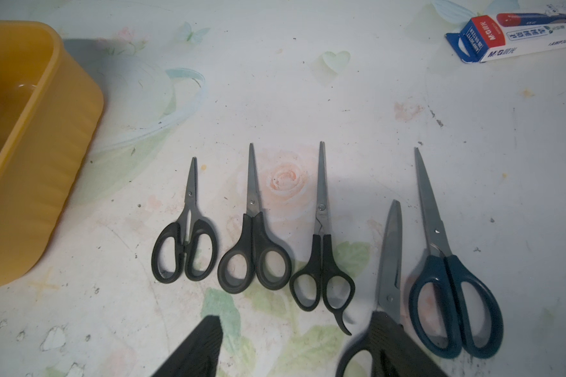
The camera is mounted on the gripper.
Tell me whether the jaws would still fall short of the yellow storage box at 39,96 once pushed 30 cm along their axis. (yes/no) No
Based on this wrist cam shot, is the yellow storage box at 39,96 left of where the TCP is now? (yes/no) Yes
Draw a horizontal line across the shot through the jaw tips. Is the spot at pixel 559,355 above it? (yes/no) No
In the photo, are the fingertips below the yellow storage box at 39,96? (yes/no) Yes
